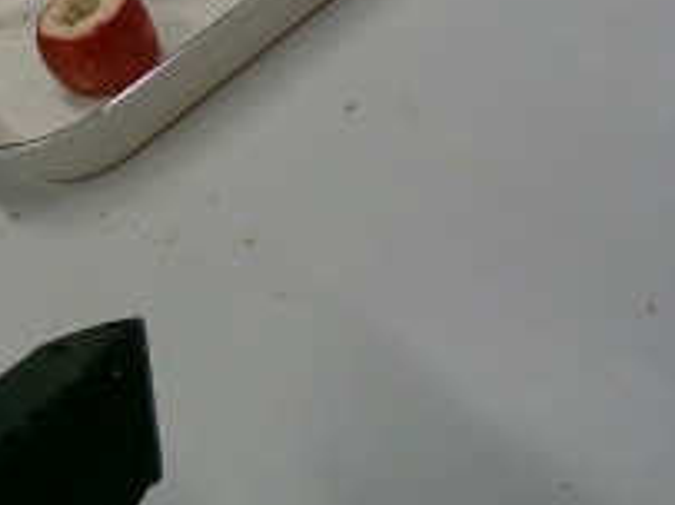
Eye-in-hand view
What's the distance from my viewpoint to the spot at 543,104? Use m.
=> 0.162
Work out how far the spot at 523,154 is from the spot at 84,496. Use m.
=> 0.113
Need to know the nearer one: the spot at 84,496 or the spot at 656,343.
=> spot at 84,496
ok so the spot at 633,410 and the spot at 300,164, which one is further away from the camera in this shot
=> spot at 300,164
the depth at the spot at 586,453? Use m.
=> 0.111
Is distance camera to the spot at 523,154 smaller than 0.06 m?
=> No.
